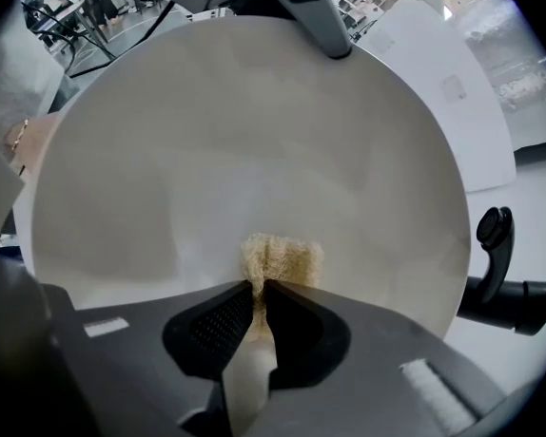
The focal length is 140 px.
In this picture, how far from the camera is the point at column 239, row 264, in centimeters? ~12.3 cm.
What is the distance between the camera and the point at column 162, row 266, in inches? ~4.4 in.
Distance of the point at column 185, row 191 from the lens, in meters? ~0.105 m.
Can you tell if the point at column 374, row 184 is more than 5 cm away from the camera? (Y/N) Y.
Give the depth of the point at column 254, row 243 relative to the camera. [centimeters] ~11.6 cm.
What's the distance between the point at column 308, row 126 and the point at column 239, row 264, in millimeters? ~141 mm.
